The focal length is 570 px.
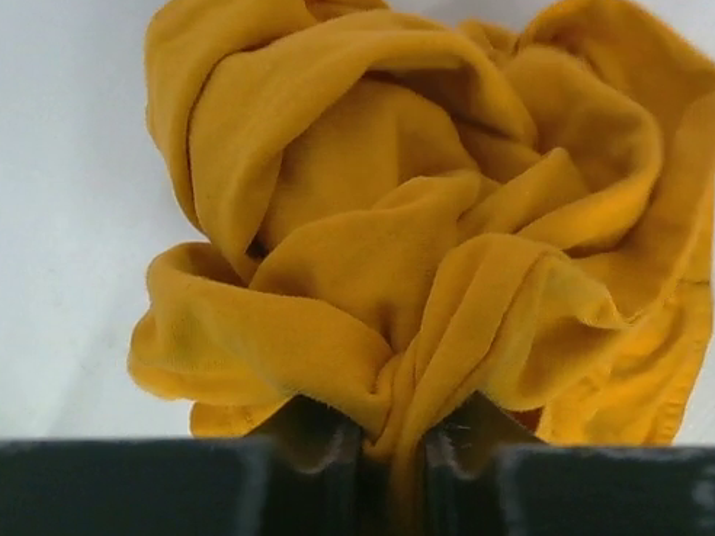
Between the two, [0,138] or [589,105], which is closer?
[589,105]

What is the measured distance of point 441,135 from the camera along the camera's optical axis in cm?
15.1

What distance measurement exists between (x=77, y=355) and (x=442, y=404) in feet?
0.776

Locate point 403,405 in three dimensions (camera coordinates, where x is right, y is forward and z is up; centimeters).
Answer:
(0.7, 8.8, -2.2)

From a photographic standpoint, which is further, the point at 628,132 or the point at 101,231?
the point at 101,231

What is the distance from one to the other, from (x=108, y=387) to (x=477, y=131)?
0.213m

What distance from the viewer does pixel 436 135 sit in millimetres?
151

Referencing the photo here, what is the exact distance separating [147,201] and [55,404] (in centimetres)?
11.1

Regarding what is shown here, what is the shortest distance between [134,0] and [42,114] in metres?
0.063

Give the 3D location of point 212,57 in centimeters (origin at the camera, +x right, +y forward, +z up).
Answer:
(-3.8, 15.1, 5.5)

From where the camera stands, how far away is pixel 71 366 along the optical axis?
0.273 metres

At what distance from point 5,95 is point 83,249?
0.234 feet

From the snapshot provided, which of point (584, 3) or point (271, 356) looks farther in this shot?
point (584, 3)

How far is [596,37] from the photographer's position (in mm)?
180

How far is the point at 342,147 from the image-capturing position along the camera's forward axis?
142mm

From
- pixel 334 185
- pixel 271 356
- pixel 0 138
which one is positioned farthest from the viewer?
pixel 0 138

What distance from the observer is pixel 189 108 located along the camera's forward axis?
0.151m

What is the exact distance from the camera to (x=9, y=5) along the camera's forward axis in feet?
0.796

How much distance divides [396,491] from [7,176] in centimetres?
24.8

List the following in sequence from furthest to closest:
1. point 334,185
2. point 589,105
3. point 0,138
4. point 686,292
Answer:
point 0,138 → point 686,292 → point 589,105 → point 334,185

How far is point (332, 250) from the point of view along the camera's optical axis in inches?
4.57

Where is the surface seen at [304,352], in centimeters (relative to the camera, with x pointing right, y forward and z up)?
(-0.9, 9.6, -1.4)

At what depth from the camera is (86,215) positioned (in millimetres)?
258
